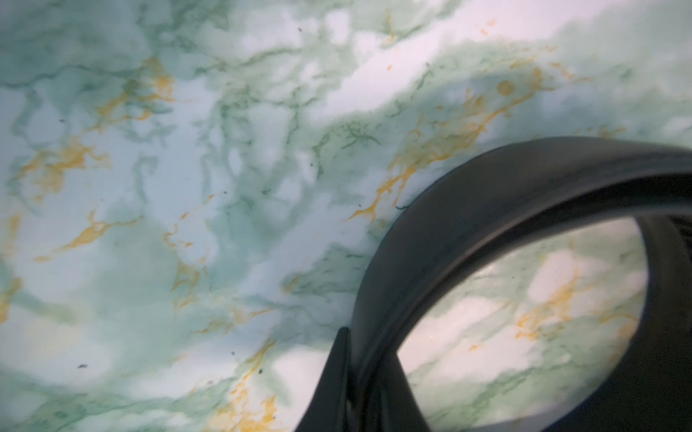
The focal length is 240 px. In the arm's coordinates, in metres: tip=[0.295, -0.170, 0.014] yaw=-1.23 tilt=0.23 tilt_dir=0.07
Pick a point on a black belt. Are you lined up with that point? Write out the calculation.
Black belt: at (645, 393)
Spot straight below the gripper: (357, 339)
Gap right in the image ≈ 0.128 m
Gap up in the image ≈ -0.034 m
Image right, in the arm's axes = (cos(yaw), sin(yaw)) = (cos(-1.23), sin(-1.23)) = (0.334, -0.942)
Image up, in the arm's axes = (-sin(yaw), cos(yaw)) = (0.942, 0.334)
Move = gap right × image right + gap up × image up = 0.128 × (0.334, -0.942) + (-0.034) × (0.942, 0.334) = (0.011, -0.132) m
New position = tip + move = (0.295, -0.170) + (0.011, -0.132) = (0.306, -0.302) m
Length of the move = √(0.011² + (-0.132)²) = 0.132 m
Lined up (within 0.02 m)? 0.132 ≥ 0.02, so no
